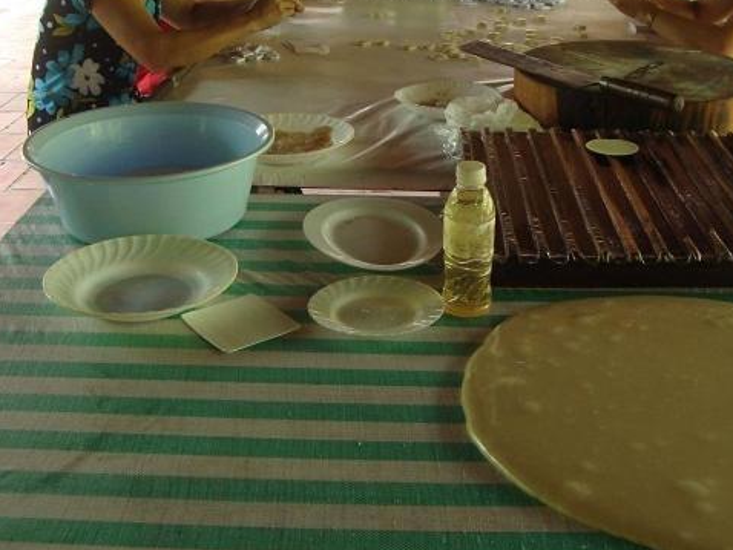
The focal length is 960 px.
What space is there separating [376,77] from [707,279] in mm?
1130

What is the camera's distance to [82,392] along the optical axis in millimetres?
994

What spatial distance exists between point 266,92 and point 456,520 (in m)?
1.38

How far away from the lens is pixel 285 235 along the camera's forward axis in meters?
1.34

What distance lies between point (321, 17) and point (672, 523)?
214 centimetres

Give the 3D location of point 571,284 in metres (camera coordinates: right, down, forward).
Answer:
(0.25, 0.01, 1.16)

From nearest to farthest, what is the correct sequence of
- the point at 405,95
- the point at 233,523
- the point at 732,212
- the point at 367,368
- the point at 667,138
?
the point at 233,523
the point at 367,368
the point at 732,212
the point at 667,138
the point at 405,95

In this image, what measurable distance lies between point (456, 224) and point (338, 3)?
1945 millimetres

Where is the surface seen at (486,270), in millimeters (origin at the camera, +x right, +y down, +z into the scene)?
(139, -5, 1106)

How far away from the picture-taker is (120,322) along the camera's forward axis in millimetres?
1097

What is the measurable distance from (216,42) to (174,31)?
0.14 metres

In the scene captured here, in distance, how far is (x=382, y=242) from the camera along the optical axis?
1.31m

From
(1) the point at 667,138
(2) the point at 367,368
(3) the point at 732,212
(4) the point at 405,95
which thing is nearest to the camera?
(2) the point at 367,368

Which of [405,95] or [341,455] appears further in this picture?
[405,95]

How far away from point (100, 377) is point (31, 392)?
7 centimetres

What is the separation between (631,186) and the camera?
52.1 inches

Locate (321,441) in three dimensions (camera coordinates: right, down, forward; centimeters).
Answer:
(-4, 16, 92)

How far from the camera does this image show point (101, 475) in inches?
34.5

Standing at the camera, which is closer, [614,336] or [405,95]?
[614,336]

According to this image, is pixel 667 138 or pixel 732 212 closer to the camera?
pixel 732 212

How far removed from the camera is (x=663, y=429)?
2.97 feet

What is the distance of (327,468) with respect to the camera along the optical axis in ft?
2.89

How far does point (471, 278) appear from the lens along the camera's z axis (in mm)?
1106
